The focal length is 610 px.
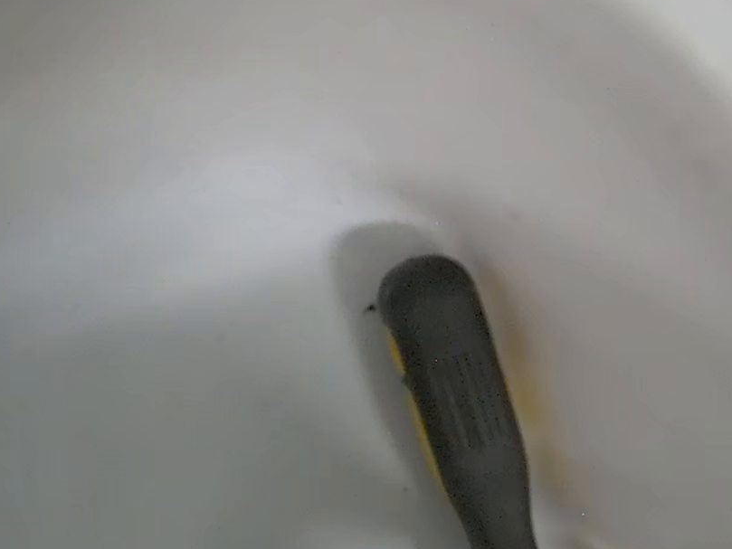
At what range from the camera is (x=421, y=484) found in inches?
3.66

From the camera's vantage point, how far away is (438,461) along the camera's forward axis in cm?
8.4

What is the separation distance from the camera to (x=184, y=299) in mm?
84

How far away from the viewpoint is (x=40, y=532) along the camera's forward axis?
82 millimetres

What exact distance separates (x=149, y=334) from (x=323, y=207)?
0.097 feet

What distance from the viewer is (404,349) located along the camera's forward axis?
8.3 cm

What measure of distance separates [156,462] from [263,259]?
3.2 cm

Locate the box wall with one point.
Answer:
[118,46]

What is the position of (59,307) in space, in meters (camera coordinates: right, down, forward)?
(-0.042, 0.004, 0.081)

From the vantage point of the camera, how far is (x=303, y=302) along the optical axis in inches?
3.46

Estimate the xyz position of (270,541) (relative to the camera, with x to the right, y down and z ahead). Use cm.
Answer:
(-1.5, 3.8, 8.9)

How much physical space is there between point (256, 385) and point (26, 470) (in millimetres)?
34

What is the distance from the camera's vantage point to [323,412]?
0.294 ft

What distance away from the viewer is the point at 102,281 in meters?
0.082
